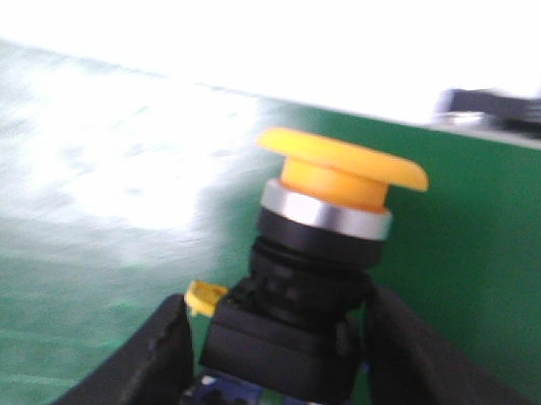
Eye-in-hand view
Operator: Give the depth of pixel (536,110) relative to the camera. [cm] Roughly is fine. Answer in JSON.
Robot: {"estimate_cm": 21}
Operator: How far back is pixel (368,92) relative to pixel (514,124), as seen by the camera? [cm] Roughly is fine. Answer in JSON.
Robot: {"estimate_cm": 4}
Operator: What's the depth to pixel (343,316)? [cm] Roughly is fine. Answer in JSON.
Robot: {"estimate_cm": 10}
Operator: Tell me how far into the scene pixel (198,195) sits, measured from the camera. [cm] Roughly is fine. Answer in JSON.
Robot: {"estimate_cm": 20}
Operator: Is pixel (277,264) farther from the camera than pixel (76,112), or is it the other way around? Answer in JSON.
Robot: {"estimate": "pixel (76,112)"}
Operator: Please give distance of pixel (343,316) from pixel (198,195). [cm] Roughly is fine. Answer in JSON.
Robot: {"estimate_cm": 11}
Operator: Give an estimate of the distance between pixel (277,264) and pixel (76,112). [cm] Roughly is fine. Answer in JSON.
Robot: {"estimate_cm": 12}
